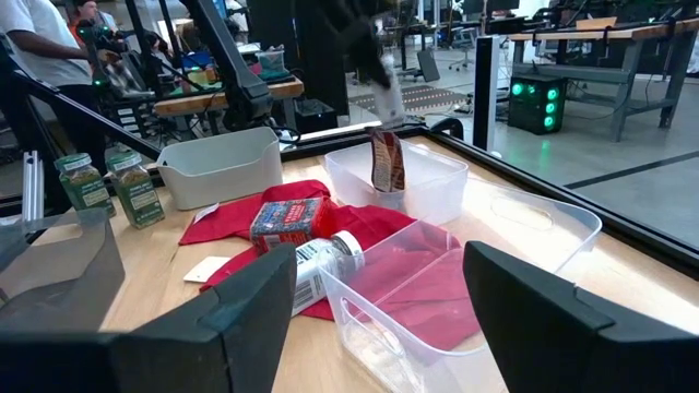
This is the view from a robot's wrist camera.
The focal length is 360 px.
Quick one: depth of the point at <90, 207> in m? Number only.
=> 0.57
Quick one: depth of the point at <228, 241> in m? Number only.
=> 0.47
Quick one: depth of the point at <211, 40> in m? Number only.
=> 0.65
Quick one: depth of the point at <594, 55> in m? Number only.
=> 3.81
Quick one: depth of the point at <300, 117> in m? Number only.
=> 2.58
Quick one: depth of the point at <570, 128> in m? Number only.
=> 4.07
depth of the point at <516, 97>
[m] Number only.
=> 4.19
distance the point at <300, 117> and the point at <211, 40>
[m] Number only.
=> 1.95
